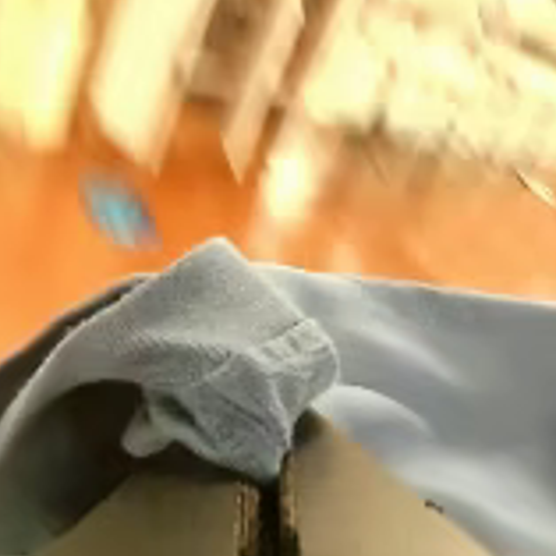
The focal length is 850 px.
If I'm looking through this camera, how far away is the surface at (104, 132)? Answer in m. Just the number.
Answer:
1.607
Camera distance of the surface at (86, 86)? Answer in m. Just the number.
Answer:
1.552
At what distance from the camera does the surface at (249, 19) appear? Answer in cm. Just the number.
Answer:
173.2
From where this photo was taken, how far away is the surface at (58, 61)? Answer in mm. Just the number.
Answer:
1513
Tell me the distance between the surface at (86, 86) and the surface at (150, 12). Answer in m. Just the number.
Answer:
0.181
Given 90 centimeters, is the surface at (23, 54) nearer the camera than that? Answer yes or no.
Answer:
No
